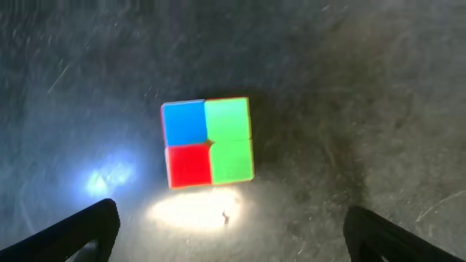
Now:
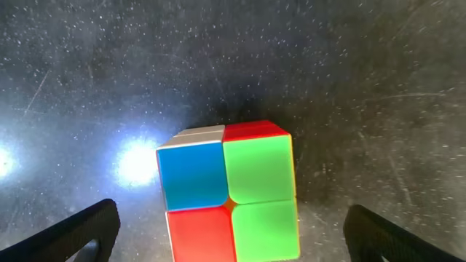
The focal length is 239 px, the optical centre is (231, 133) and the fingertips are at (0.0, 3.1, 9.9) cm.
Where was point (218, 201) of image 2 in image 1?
[200, 140]
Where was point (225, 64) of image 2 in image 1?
[205, 63]
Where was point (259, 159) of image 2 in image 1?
[227, 113]
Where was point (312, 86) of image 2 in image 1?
[264, 81]
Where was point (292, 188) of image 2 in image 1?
[248, 132]
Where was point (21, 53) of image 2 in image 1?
[50, 47]
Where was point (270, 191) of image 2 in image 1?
[234, 133]
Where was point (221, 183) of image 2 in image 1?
[203, 128]
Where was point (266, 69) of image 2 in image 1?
[233, 67]
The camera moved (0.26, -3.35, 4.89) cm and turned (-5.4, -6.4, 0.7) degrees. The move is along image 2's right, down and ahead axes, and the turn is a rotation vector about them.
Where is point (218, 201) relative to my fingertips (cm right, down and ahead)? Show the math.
In image 1: (200, 140)
Lens distortion: small
With the camera's turn undone = (200, 140) rotated by (5.4, 6.4, -0.7) degrees = (227, 118)
Parallax in y = 118 - 201 = -83 px
Pixels from centre = 118 - 133 = -15 px
Depth = (focal length * move down - pixels from centre * move ahead) / parallax = (239 * (-3.35) - (-15) * 4.89) / (-83) = (-800.65 - (-73.35)) / (-83) = -727.3 / (-83) = 8.8 cm
Right of the camera = (x - centre x) * depth / focal length = (218 - 231) * 8.8 / 239 = -0.5 cm
Down from the camera = (y - centre y) * depth / focal length = (201 - 133) * 8.8 / 239 = 2.5 cm
From the fingertips = (right, down, depth) - fingertips = (-0.5, 2.5, 8.8) - (0.0, 3.1, 9.9) = (-0.5, -0.6, -1.1) cm
Would the fingertips close on that exact spot? maybe
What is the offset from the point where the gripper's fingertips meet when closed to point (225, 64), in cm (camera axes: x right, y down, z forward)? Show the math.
In image 1: (205, 63)
Lens distortion: small
With the camera's turn undone = (205, 63) rotated by (5.4, 6.4, -0.7) degrees = (230, 38)
Parallax in y = 38 - 64 = -26 px
Pixels from centre = 38 - 133 = -95 px
Depth = (focal length * move down - pixels from centre * move ahead) / parallax = (239 * (-3.35) - (-95) * 4.89) / (-26) = (-800.65 - (-464.55)) / (-26) = -336.1 / (-26) = 12.9 cm
Right of the camera = (x - centre x) * depth / focal length = (225 - 231) * 12.9 / 239 = -0.3 cm
Down from the camera = (y - centre y) * depth / focal length = (64 - 133) * 12.9 / 239 = -3.7 cm
From the fingertips = (right, down, depth) - fingertips = (-0.3, -3.7, 12.9) - (0.0, 3.1, 9.9) = (-0.3, -6.8, 3.0) cm
Would the fingertips close on that exact spot? no
